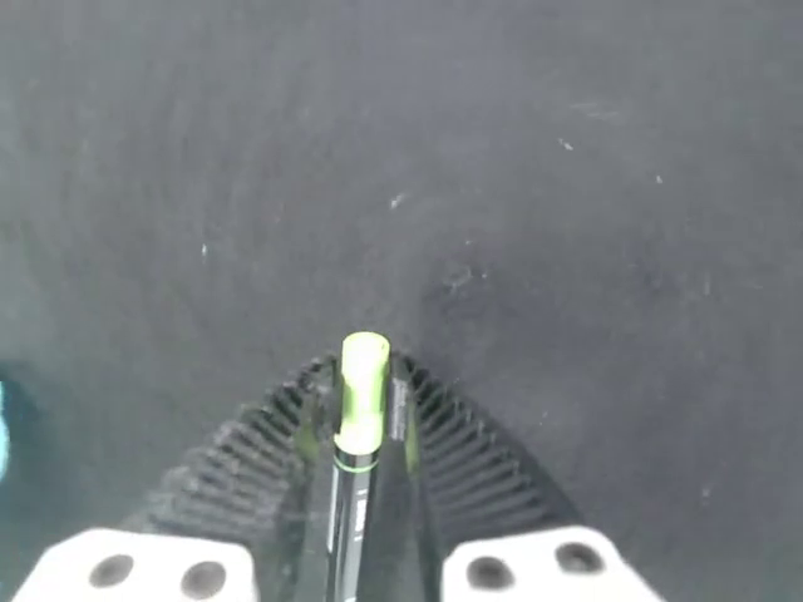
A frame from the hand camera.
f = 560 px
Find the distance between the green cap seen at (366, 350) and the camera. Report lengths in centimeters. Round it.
The camera sees the green cap seen at (366, 350) at a depth of 13cm.
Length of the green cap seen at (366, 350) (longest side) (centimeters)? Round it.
End to end, the green cap seen at (366, 350) spans about 3cm.
